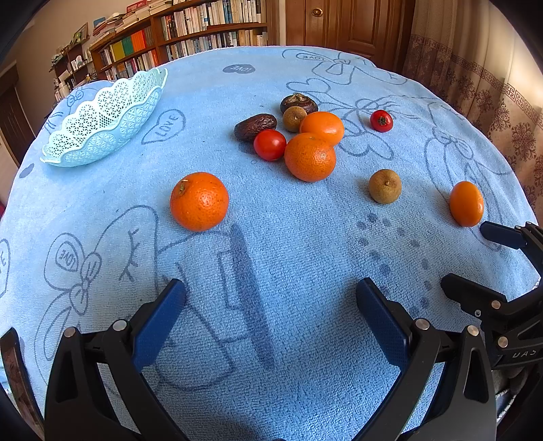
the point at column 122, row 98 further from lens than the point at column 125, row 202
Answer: yes
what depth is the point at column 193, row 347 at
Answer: 9.0 cm
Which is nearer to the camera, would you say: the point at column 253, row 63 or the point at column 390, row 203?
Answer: the point at column 390, row 203
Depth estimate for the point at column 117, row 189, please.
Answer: 16.0 cm
